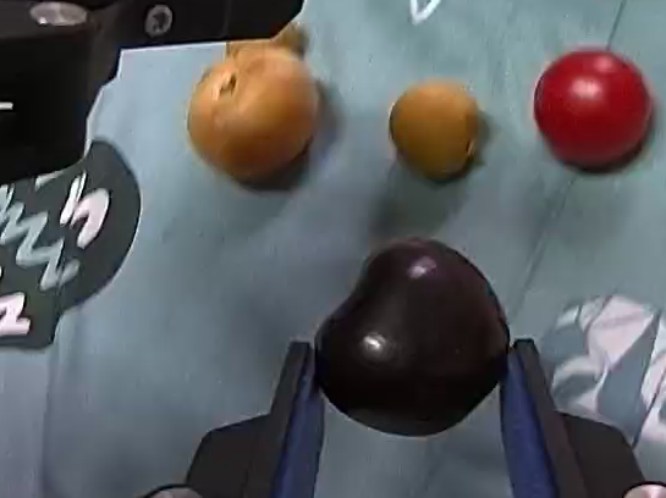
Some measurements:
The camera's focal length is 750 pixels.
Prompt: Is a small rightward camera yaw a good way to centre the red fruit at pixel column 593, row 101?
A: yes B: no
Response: A

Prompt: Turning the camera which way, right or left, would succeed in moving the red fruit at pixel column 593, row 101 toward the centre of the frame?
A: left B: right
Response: B

